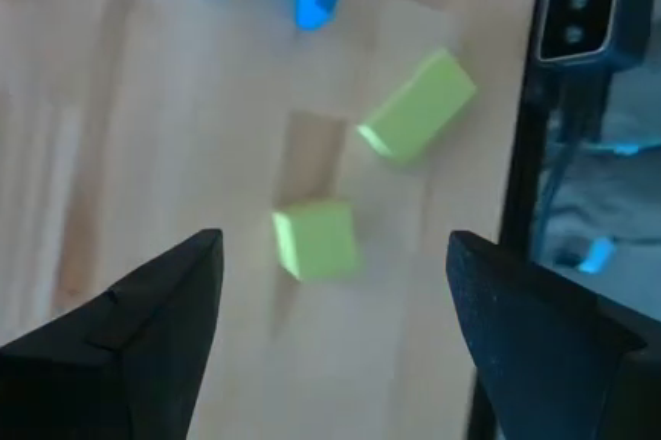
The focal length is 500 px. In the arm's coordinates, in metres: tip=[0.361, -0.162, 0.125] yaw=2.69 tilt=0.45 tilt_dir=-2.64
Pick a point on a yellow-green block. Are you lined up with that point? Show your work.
Yellow-green block: pixel (399, 129)
Where the gripper would land: (248, 213)
Offset right in the picture ≈ 0.073 m
Offset up in the picture ≈ 0.041 m
Picture right, in the arm's axes = (cos(yaw), sin(yaw)) = (cos(2.69), sin(2.69)) = (-0.900, 0.436)
Picture up, in the arm's axes = (-sin(yaw), cos(yaw)) = (-0.436, -0.900)
Move = offset right × picture right + offset up × picture up = 0.073 × (-0.900, 0.436) + 0.041 × (-0.436, -0.900) = (-0.084, -0.005) m
New position = tip + move = (0.361, -0.162) + (-0.084, -0.005) = (0.277, -0.167) m
Length of the move = √((-0.084)² + (-0.005)²) = 0.084 m
Lined up (within 0.02 m)? 0.084 ≥ 0.02, so no
